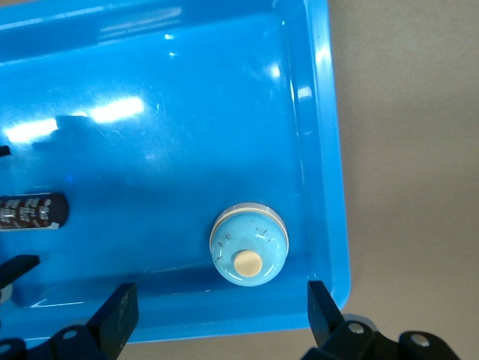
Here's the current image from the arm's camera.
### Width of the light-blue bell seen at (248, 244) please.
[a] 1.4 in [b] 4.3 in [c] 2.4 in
[c] 2.4 in

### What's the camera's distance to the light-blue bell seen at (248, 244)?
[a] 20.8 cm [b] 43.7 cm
[a] 20.8 cm

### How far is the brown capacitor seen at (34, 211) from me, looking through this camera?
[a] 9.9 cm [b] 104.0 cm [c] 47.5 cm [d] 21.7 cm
[d] 21.7 cm

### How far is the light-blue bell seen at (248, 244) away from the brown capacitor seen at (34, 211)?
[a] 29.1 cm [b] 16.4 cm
[b] 16.4 cm

